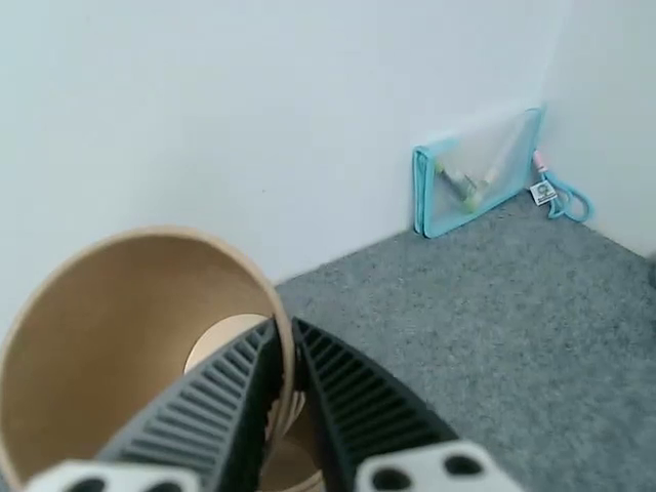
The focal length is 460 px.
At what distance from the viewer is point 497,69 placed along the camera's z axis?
1.740ft

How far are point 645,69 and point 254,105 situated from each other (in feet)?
1.325

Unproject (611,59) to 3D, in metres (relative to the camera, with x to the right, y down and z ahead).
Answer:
(0.311, -0.208, 0.506)

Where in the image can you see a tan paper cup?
[112,328]

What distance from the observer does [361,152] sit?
501mm

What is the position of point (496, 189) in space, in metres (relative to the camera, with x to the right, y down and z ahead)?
(0.226, -0.081, 0.617)

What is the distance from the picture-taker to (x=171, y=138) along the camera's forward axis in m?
0.387

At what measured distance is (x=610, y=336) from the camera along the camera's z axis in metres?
0.436

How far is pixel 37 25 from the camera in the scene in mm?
295

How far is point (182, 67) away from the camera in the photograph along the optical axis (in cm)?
35.6

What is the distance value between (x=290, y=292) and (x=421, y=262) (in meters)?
0.150

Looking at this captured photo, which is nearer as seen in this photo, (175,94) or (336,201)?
(175,94)

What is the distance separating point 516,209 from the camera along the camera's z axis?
0.579m

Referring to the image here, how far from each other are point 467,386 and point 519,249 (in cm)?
19.6

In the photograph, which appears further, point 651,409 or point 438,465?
point 651,409

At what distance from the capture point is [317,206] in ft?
1.683

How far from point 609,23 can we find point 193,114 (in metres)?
0.447
